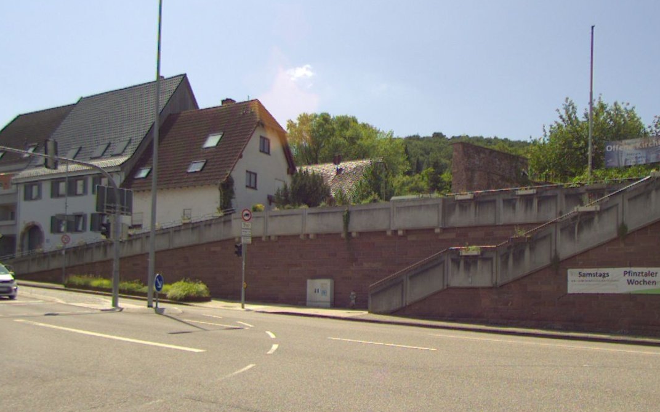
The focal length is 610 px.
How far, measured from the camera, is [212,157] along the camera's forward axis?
42.8 m

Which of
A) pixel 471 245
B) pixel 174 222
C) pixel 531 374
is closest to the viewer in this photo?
pixel 531 374

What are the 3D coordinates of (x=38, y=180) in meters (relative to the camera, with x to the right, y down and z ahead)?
(-24.17, -1.91, 51.97)

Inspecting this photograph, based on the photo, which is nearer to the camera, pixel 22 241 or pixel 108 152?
pixel 108 152

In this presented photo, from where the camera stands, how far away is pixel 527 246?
21.0 meters

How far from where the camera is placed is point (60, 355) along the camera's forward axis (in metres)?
10.0

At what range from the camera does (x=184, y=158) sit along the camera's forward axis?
145ft

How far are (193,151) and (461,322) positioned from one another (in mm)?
29076

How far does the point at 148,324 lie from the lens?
50.1 ft

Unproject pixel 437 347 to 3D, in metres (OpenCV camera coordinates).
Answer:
(2.17, 2.74, 11.94)

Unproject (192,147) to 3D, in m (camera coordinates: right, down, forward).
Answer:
(-9.88, -3.95, 44.84)

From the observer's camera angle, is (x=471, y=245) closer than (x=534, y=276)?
No

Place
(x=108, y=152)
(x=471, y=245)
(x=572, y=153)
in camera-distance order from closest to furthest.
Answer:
1. (x=471, y=245)
2. (x=572, y=153)
3. (x=108, y=152)

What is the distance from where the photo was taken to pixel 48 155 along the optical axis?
2234 centimetres

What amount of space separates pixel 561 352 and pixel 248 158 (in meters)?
34.9

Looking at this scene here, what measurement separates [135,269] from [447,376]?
108 ft

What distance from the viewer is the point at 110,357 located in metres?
9.75

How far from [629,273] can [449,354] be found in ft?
36.3

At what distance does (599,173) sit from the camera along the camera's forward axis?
87.5 ft

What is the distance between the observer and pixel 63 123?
5661 cm

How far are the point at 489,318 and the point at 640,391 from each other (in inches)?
571

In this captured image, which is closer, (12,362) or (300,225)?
(12,362)

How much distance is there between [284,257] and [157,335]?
1866 centimetres
